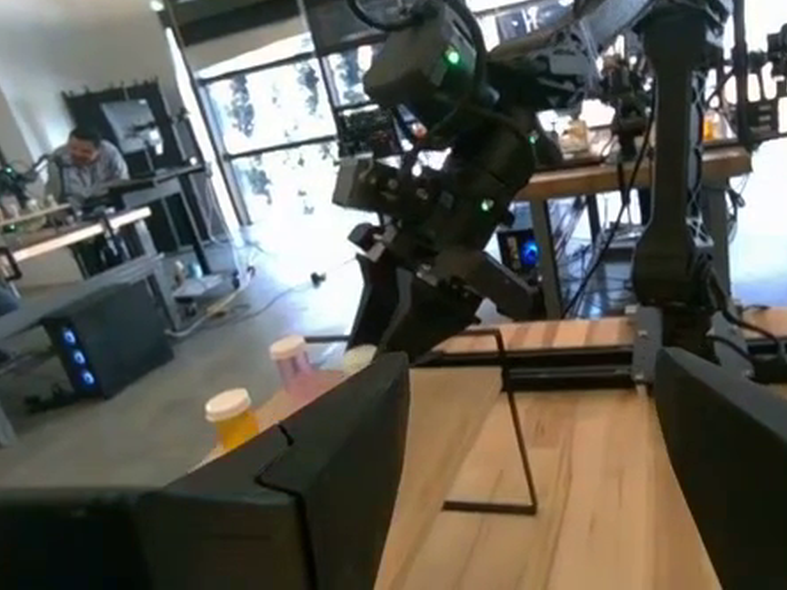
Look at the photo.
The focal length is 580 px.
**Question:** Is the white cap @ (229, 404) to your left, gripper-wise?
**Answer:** yes

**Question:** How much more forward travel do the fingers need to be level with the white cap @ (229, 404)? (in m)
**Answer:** 0.216 m

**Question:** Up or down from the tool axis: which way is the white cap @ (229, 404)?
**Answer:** down

